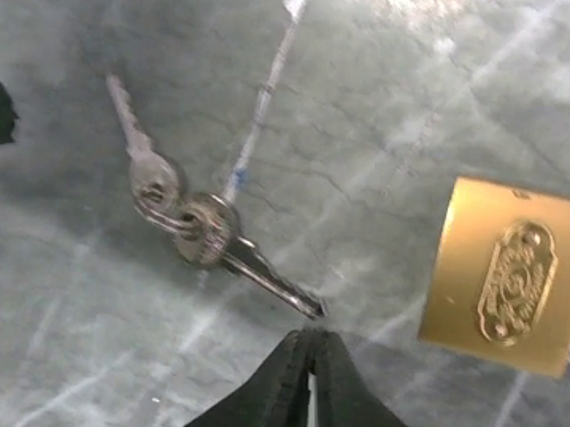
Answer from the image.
Operator: If the image were flipped top-to-bottom, would the brass padlock at pixel <519, 254> lie to the left or right of the small metal key at pixel <213, 243>? Return JSON.
Robot: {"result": "right"}
Operator: On a mirror-reversed display of this view, which side of the brass padlock at pixel <519, 254> would the small metal key at pixel <213, 243> show up on, left or right? Return JSON.
Robot: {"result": "right"}
